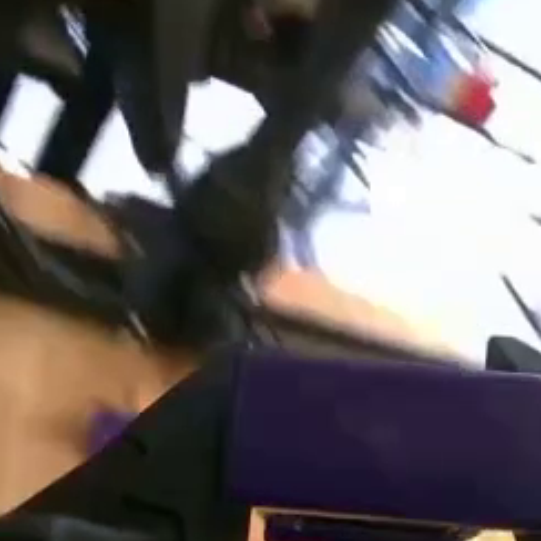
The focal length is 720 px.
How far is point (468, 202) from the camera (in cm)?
398.4
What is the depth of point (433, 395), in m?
0.075
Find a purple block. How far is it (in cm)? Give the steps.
Pixel: (393, 437)
Endpoints: (384, 516), (398, 362)
Apparent size = sqrt((398 - 384)^2 + (516 - 362)^2) = 155 px
Physical size: about 1.6 cm
Depth = focal length * physical size / apparent size = 720 * 1.6 / 155 = 7.4 cm
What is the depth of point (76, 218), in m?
0.667
